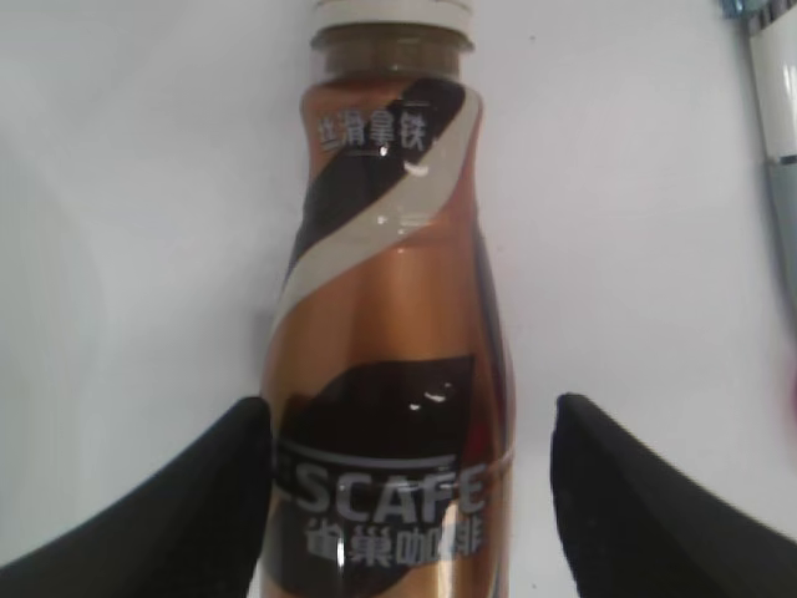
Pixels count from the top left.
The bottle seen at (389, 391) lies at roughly 4.5 inches from the camera.
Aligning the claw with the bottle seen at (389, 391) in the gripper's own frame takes 0.2 inches to the left and 0.5 inches up.
